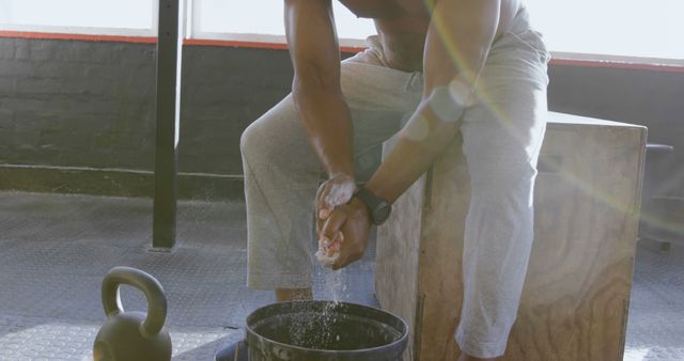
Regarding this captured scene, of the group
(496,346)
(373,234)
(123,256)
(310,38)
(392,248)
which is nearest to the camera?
(496,346)

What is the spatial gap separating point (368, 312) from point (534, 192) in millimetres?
562

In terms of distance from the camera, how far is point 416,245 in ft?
4.99

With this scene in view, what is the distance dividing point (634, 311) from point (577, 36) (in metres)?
2.04

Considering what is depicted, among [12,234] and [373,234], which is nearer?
[12,234]

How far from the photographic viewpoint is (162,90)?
261cm

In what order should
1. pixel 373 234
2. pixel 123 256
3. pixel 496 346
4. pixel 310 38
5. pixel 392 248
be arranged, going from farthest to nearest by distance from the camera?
pixel 373 234, pixel 123 256, pixel 392 248, pixel 310 38, pixel 496 346

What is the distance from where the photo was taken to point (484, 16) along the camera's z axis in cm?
117

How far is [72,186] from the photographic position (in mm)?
3867

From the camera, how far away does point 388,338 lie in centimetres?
108

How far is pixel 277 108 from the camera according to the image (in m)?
1.54

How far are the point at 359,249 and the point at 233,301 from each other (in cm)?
119

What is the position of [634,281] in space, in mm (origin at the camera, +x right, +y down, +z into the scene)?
(1158, 400, 2648)

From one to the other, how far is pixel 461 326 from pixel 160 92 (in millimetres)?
1781

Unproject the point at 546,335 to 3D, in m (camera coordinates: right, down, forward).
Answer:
(0.46, 0.35, 1.49)

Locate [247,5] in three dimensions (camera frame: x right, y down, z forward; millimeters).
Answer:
(-532, -983, 3760)

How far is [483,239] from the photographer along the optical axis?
119 cm

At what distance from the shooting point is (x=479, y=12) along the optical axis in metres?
1.16

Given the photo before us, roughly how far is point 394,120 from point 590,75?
102 inches

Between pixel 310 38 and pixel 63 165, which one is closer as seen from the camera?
pixel 310 38

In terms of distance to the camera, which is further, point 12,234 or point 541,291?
point 12,234

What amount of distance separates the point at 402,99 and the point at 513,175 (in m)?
0.46

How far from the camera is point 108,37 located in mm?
3715
